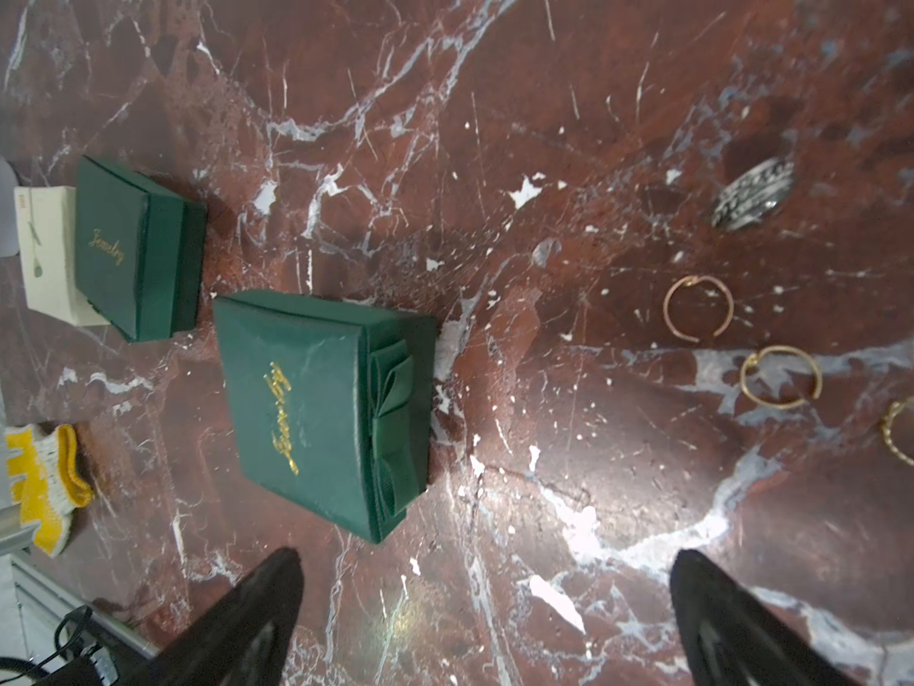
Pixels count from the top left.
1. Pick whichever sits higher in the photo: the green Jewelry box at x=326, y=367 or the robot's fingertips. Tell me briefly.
The green Jewelry box at x=326, y=367 is higher in the photo.
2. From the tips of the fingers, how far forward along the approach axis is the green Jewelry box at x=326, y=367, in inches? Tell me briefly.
2.3 inches along the approach axis.
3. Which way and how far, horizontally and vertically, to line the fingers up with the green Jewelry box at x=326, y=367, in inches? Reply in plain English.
2.2 inches to the left and 0.7 inches up to line up with the green Jewelry box at x=326, y=367.
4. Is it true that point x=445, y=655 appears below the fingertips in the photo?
Yes.
